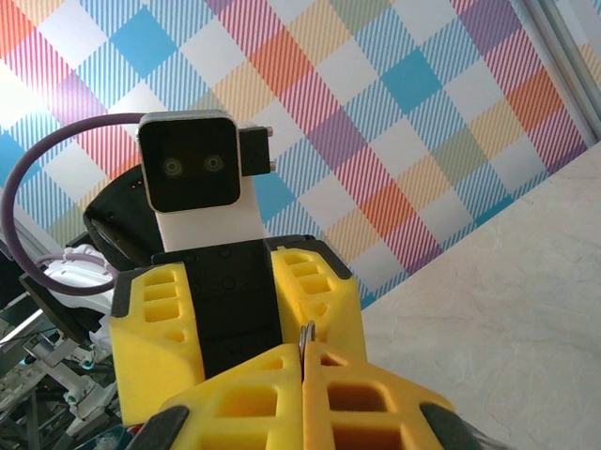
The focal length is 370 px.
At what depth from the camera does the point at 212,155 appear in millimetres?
168

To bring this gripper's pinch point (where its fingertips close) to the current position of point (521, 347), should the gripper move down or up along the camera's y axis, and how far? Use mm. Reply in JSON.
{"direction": "down", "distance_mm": 110}

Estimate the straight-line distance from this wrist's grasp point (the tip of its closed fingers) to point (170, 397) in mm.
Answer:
39

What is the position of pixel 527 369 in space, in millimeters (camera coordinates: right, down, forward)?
(259, 161, 409)

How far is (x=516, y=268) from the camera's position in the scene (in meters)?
0.549

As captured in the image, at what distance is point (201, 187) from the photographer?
172mm

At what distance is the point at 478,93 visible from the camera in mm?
699

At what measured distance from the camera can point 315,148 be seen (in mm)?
710

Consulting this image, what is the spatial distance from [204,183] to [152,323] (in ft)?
0.252

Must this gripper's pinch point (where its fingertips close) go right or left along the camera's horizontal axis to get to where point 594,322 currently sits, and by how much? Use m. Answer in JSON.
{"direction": "right", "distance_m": 0.328}

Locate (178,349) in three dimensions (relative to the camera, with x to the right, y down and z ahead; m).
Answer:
(-0.033, 0.034, 0.103)

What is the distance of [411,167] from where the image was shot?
0.728 metres

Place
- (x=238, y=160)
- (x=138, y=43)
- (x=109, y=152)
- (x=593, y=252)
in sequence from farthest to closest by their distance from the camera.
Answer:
(x=109, y=152) > (x=138, y=43) > (x=593, y=252) > (x=238, y=160)

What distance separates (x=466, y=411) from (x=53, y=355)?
34.24 inches

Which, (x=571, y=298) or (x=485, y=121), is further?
(x=485, y=121)

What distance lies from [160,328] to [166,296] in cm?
2.5

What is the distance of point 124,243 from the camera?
0.753 ft

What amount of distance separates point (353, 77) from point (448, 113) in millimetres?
197

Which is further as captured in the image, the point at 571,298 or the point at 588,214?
the point at 588,214

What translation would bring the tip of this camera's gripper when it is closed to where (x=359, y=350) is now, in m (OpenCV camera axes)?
(0.018, 0.004, 0.024)

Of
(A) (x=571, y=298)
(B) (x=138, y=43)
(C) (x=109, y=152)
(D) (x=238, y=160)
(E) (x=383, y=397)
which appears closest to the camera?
(E) (x=383, y=397)

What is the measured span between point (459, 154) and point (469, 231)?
0.534ft

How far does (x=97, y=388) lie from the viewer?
4.057ft

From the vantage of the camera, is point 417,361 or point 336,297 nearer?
point 336,297

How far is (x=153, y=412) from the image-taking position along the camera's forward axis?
10.4 cm

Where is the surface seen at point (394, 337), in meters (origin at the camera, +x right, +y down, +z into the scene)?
(0.161, 0.182, 0.600)

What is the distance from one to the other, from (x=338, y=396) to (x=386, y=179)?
2.274 ft
